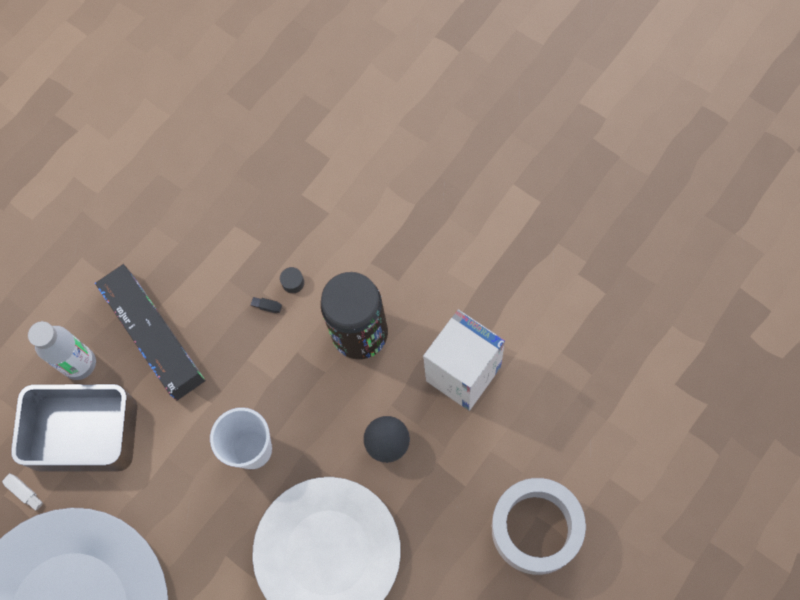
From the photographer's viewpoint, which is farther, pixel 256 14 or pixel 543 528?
pixel 256 14

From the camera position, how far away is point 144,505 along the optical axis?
129.1 centimetres

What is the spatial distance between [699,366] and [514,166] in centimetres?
35.8

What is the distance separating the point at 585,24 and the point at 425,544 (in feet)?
2.473

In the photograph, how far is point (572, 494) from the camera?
1221 mm

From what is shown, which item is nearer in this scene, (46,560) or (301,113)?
(46,560)

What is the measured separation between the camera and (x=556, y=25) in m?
1.480

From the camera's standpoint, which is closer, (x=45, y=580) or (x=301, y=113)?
(x=45, y=580)

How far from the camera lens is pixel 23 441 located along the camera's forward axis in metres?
1.294

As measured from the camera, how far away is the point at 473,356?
1.207 m

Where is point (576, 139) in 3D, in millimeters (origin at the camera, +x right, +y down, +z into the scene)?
(240, -218, 1421)

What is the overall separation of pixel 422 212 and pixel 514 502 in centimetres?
40.5

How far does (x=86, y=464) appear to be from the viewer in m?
1.261

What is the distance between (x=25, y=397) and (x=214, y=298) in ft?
0.866

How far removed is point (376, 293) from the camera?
121.6 centimetres

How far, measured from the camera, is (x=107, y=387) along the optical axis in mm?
1289

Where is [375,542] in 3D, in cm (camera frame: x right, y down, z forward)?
(-2.9, 29.1, 125.4)
